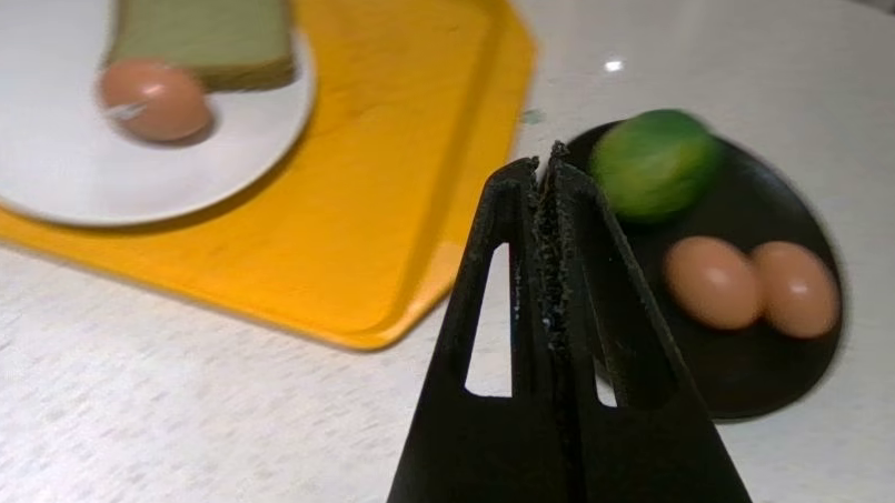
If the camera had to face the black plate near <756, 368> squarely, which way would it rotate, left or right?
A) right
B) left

A

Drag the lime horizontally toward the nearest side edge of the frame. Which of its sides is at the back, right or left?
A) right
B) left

B

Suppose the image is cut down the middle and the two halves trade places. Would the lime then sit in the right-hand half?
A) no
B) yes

A

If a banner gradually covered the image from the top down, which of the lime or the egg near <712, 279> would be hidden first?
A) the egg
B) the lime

B

